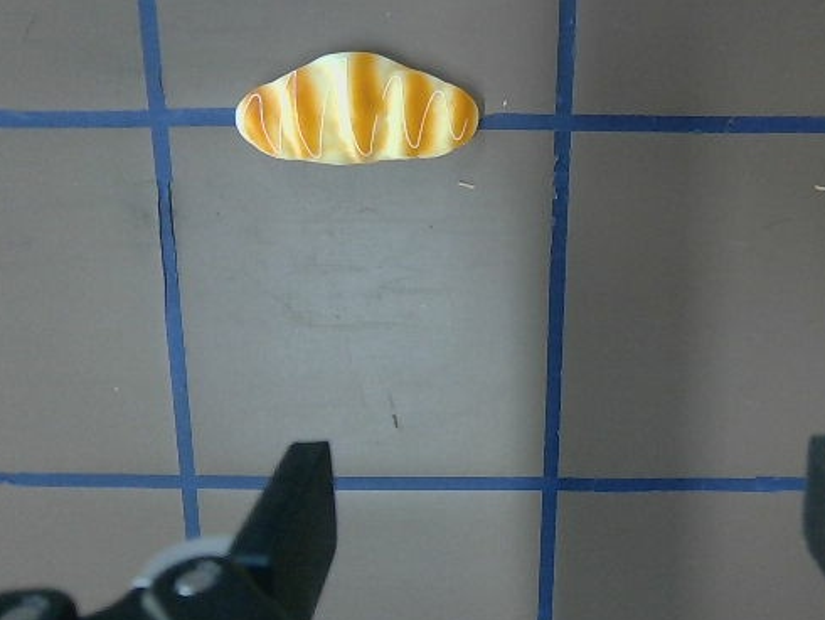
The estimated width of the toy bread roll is 0.06 meters.
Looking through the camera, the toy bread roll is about 0.43 meters away.
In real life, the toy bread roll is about 0.14 meters long.
